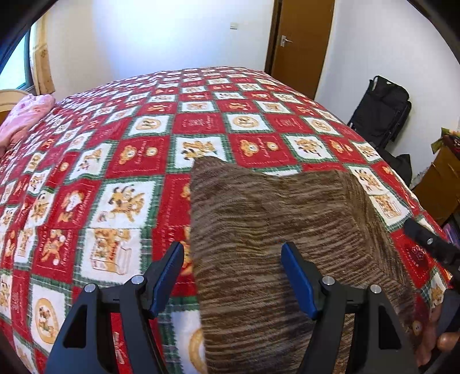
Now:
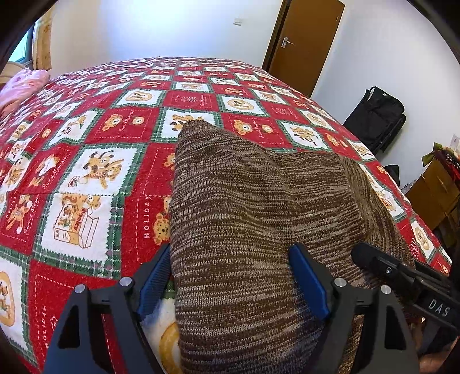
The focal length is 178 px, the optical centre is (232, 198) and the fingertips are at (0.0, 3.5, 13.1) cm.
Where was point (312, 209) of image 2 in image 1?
[312, 225]
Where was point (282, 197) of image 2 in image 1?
[283, 219]
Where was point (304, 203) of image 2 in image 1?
[305, 219]
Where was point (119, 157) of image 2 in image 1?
[140, 191]
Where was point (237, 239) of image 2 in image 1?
[241, 261]
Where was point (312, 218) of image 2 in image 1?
[313, 233]
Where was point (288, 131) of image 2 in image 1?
[292, 146]
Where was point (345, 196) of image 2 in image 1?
[343, 211]
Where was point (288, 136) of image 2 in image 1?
[292, 151]
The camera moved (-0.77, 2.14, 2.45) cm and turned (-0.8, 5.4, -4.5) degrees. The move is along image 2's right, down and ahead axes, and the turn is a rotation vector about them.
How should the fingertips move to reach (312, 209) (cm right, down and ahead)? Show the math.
Match in image 1: (312, 225)
Lens distortion: too large to triangulate
Depth by eye ≈ 14.3 cm
Right of the camera ≈ 7.0 cm
Down from the camera ≈ 1.0 cm
Offset = (right, down, depth) − fingertips = (7.0, 1.0, 14.3) − (0.0, 3.5, 13.1) = (7.0, -2.5, 1.2) cm
If I closed now, would that point be between the fingertips? no
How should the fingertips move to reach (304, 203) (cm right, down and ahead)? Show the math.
Match in image 1: (305, 219)
Lens distortion: too large to triangulate
Depth by eye ≈ 14.6 cm
Right of the camera ≈ 6.3 cm
Down from the camera ≈ 0.4 cm
Offset = (right, down, depth) − fingertips = (6.3, 0.4, 14.6) − (0.0, 3.5, 13.1) = (6.3, -3.1, 1.5) cm
If I closed now, would that point be between the fingertips? no
